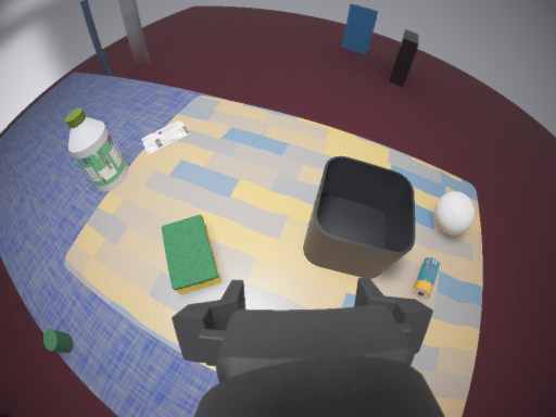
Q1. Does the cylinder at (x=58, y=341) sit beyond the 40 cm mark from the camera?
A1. No

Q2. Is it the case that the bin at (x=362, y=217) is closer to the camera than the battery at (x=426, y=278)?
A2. No

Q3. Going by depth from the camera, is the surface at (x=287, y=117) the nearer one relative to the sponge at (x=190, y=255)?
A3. No

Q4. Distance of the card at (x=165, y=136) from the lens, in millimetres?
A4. 417 mm

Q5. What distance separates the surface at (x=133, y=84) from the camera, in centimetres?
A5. 53.9 cm

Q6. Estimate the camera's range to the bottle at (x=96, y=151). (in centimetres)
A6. 28.5 cm

